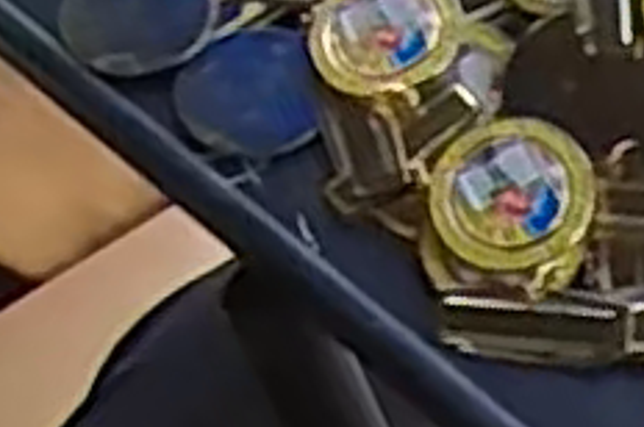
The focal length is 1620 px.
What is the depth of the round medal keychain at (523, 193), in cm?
37.8
